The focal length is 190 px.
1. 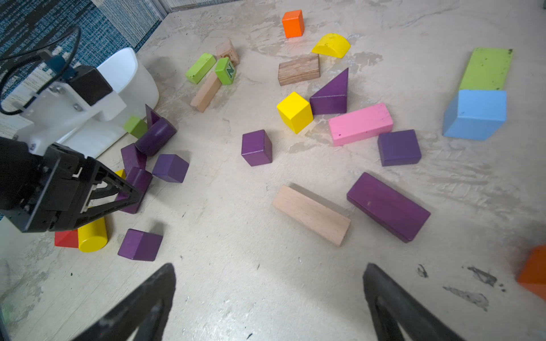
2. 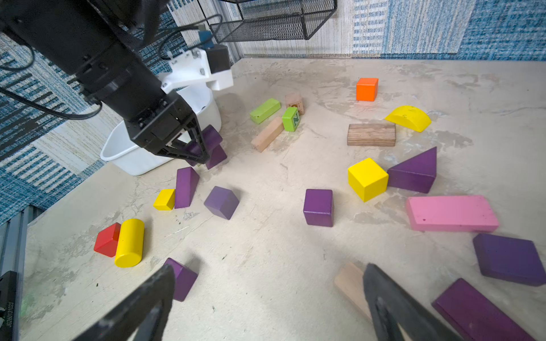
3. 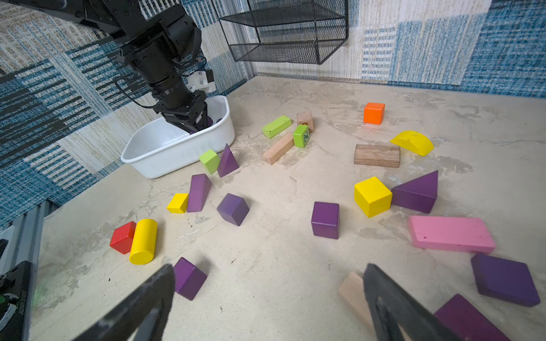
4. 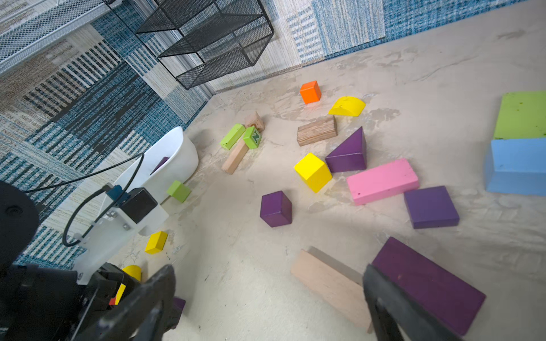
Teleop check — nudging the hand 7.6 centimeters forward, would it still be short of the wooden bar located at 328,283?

No

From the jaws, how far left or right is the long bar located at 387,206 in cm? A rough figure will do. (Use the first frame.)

right 10

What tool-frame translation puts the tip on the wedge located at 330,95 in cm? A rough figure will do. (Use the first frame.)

right 7, up 6, forward 17

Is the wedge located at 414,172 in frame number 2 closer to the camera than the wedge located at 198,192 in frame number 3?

Yes

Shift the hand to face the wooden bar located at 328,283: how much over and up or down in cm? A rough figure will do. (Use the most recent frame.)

right 5, down 7

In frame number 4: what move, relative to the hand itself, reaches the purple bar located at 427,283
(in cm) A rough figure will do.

right 11, down 4, forward 3

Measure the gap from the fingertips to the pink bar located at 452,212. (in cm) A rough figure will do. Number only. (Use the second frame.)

19

